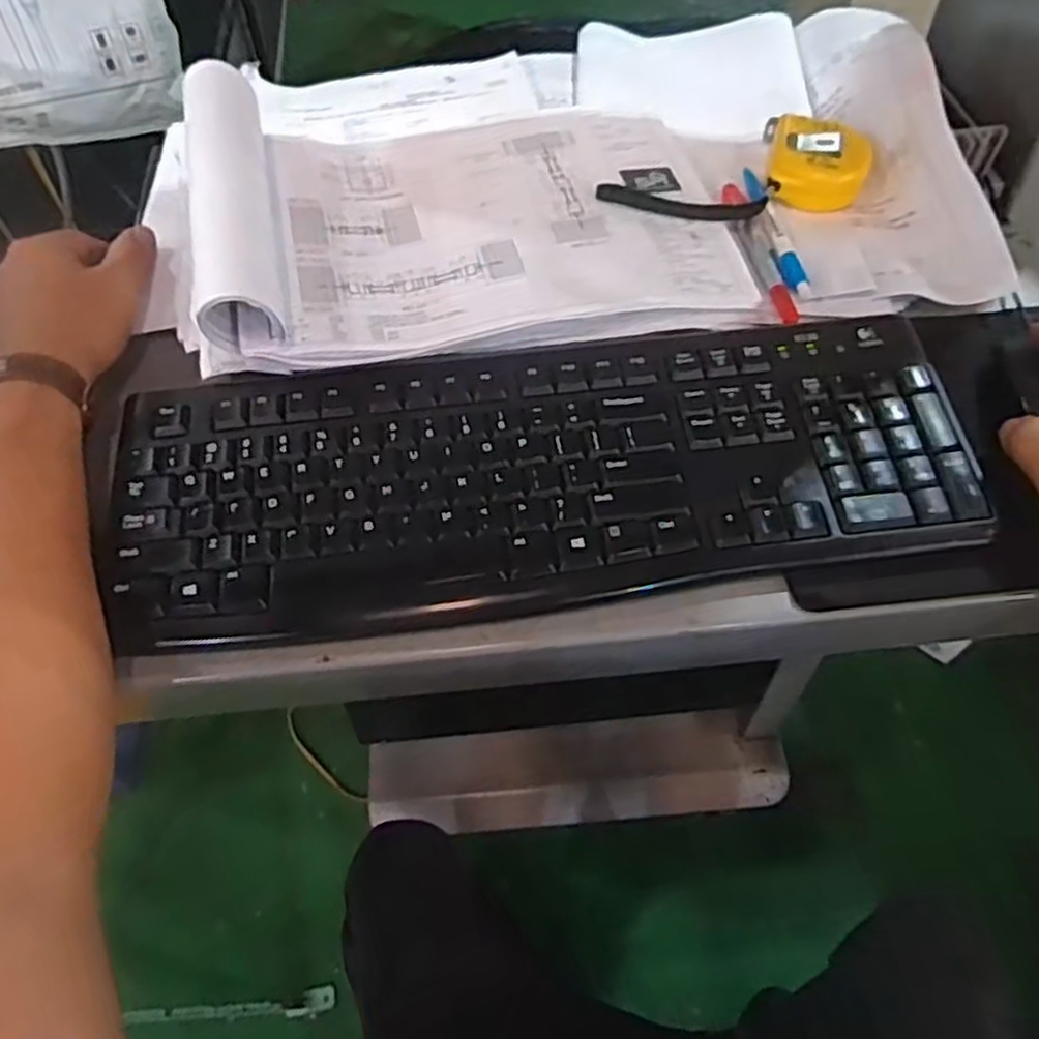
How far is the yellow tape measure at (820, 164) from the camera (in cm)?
53.0
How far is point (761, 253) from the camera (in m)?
0.481
